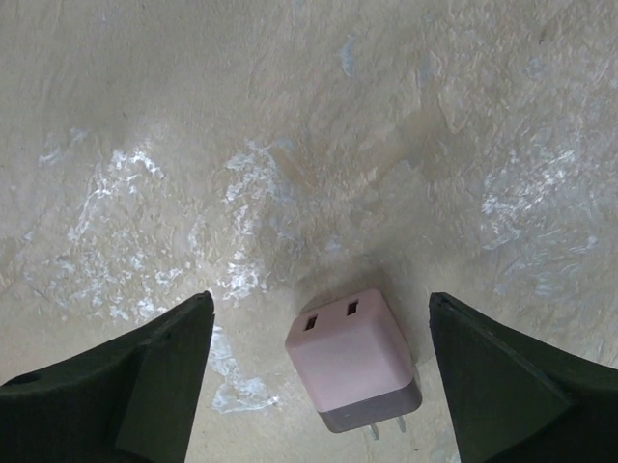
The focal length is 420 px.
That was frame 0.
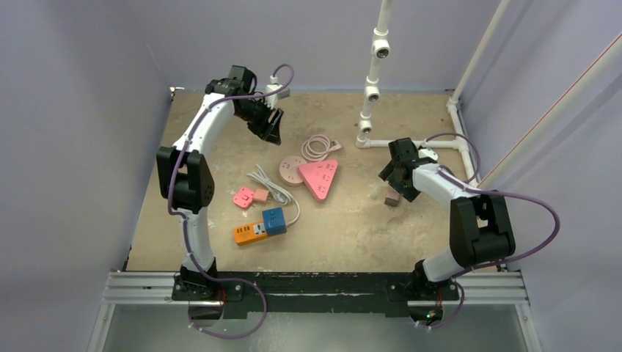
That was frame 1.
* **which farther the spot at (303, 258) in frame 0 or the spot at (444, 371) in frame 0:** the spot at (303, 258) in frame 0
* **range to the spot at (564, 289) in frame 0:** 0.158 m
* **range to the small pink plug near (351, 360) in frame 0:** 0.150 m
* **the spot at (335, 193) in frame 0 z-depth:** 0.161 m
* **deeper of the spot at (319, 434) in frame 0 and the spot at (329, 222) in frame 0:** the spot at (319, 434) in frame 0
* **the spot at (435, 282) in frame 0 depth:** 0.165 m
